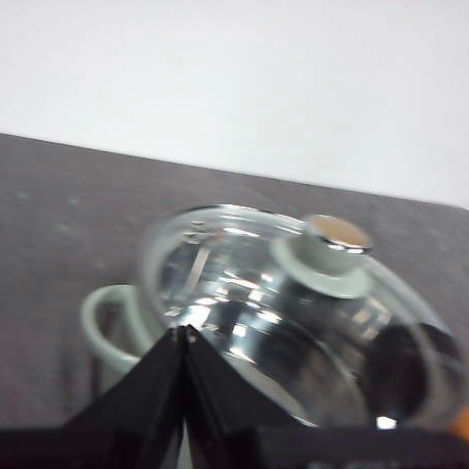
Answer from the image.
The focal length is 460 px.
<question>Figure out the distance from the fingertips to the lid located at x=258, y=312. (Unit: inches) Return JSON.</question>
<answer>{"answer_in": 11.1}</answer>
